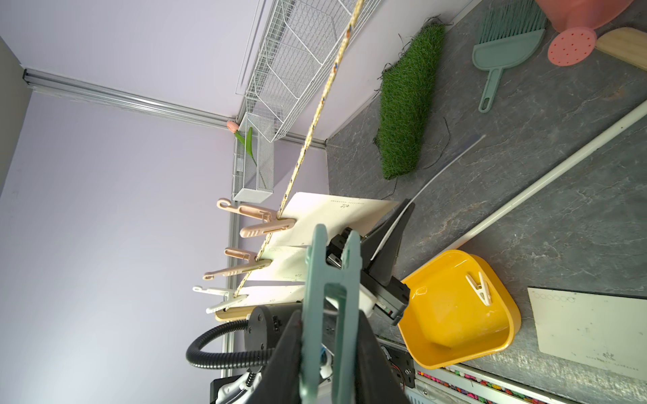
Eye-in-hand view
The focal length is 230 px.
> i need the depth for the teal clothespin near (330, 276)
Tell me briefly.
Along the camera's viewing axis, the teal clothespin near (330, 276) is 9.1 centimetres out.
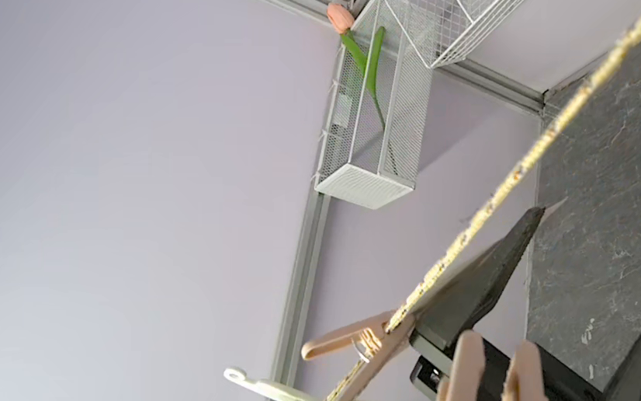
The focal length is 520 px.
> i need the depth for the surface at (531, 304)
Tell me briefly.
Along the camera's viewing axis, the surface at (531, 304) is 82.3 centimetres out.
